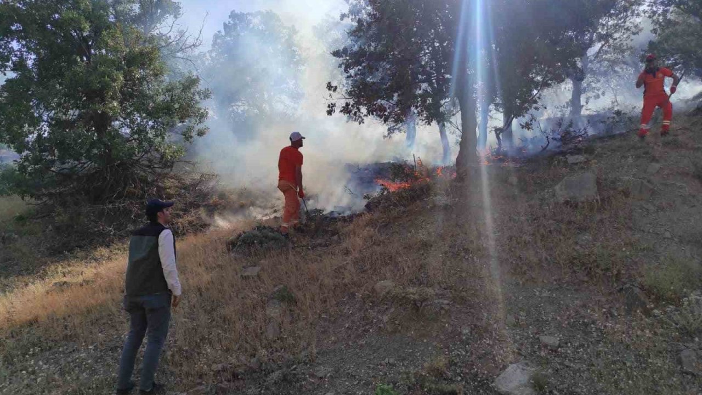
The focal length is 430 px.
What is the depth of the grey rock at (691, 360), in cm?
358.6
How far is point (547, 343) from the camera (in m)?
4.012
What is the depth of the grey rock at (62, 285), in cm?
706.2
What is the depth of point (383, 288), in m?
5.039
